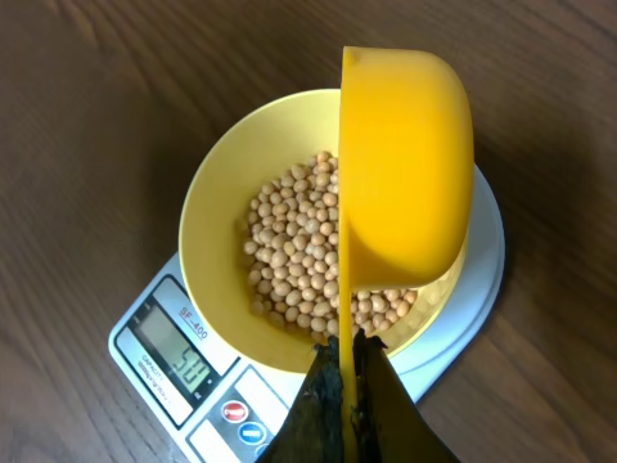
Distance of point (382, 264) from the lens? around 9.1 centimetres
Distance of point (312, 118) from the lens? around 19.2 centimetres
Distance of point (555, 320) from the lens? around 20.8 centimetres
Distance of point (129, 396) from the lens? around 25.9 centimetres
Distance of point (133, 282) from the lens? around 27.9 centimetres
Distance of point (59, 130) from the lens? around 33.0 centimetres
